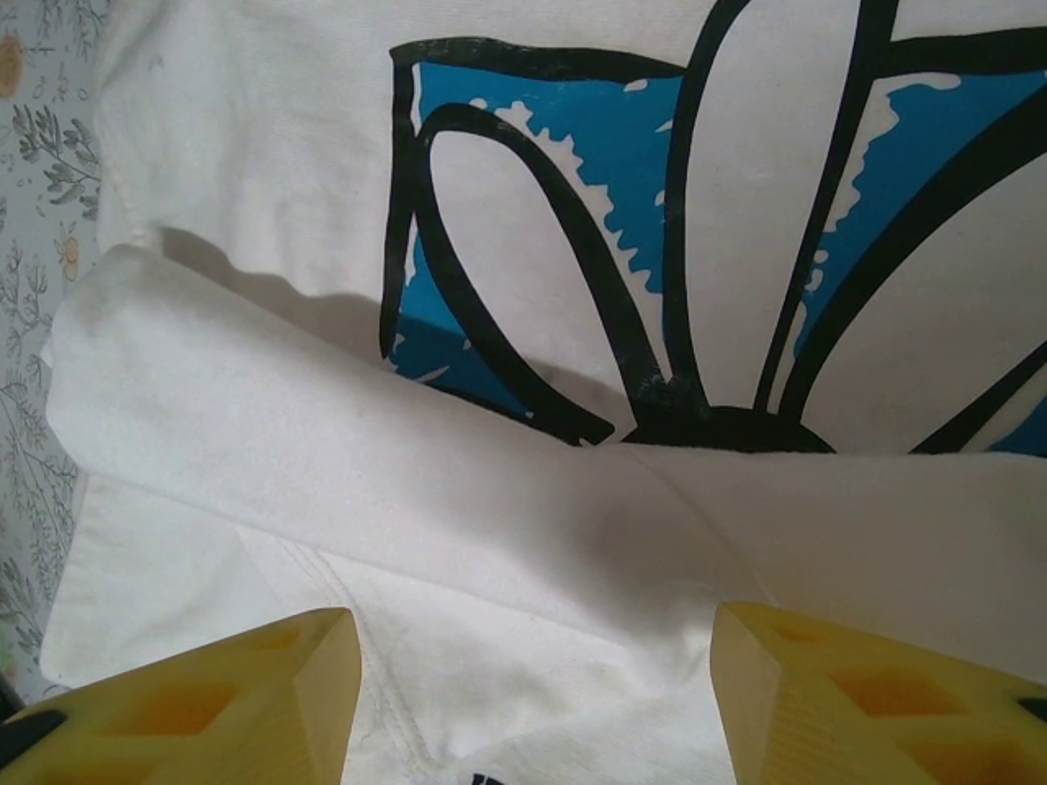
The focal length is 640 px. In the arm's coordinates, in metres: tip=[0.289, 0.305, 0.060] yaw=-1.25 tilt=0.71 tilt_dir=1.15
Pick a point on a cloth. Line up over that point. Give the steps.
Cloth: at (532, 605)
Where the gripper would land: (613, 589)
Offset right in the image ≈ -0.016 m
Offset up in the image ≈ -0.005 m
Image right, in the arm's axes = (cos(yaw), sin(yaw)) = (cos(-1.25), sin(-1.25)) = (0.315, -0.949)
Image up, in the arm's axes = (-sin(yaw), cos(yaw)) = (0.949, 0.315)
Move = offset right · image right + offset up · image up = -0.016 · (0.315, -0.949) + (-0.005) · (0.949, 0.315) = (-0.010, 0.014) m
New position = tip + move = (0.289, 0.305) + (-0.010, 0.014) = (0.279, 0.319) m
Length of the move = √((-0.010)² + 0.014²) = 0.017 m
Lined up before moving (within 0.02 m)? 0.017 < 0.02, so yes
